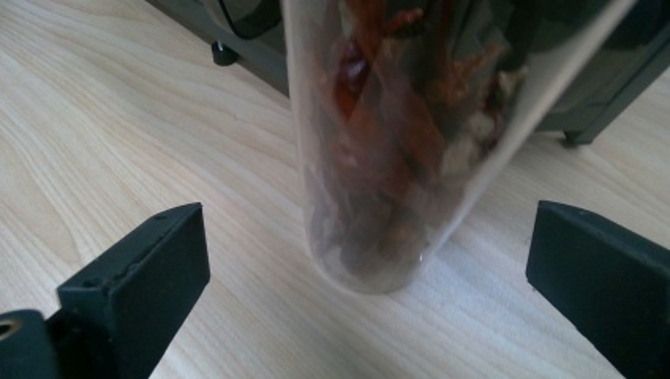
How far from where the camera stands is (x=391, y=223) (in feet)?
0.358

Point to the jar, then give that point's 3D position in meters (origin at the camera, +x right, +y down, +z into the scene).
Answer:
(395, 142), at (0.015, -0.011, 0.083)

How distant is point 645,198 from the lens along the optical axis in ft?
0.621

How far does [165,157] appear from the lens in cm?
19.6

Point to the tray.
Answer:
[583,95]

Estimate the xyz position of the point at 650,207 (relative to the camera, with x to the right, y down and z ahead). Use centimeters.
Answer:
(17.2, 1.0, 18.6)

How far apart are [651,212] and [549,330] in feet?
0.318

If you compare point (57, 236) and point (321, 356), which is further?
point (57, 236)

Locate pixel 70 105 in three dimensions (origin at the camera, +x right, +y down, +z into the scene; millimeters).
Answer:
(-166, -53, 215)

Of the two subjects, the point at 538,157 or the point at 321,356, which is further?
the point at 538,157

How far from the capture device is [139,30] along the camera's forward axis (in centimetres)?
25.4

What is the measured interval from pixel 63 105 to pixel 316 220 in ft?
0.642

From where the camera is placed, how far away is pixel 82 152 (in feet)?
0.643

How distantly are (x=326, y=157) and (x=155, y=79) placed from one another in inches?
7.34

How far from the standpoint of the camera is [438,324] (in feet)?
0.501

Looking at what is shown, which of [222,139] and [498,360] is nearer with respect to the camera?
[498,360]

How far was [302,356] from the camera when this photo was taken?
0.476 feet

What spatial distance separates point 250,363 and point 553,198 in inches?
6.93

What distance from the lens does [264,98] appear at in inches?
8.71
